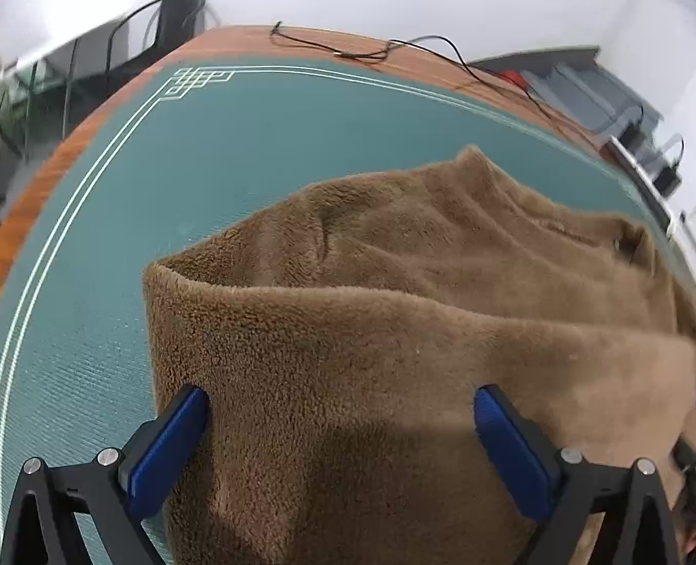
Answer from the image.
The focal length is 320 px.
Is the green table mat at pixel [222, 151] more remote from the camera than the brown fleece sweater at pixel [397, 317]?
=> Yes.
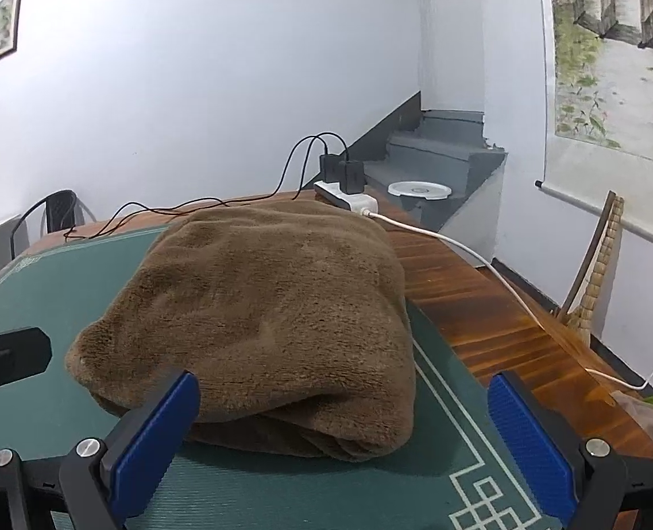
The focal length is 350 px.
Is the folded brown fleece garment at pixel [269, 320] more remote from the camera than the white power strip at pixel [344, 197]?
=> No.
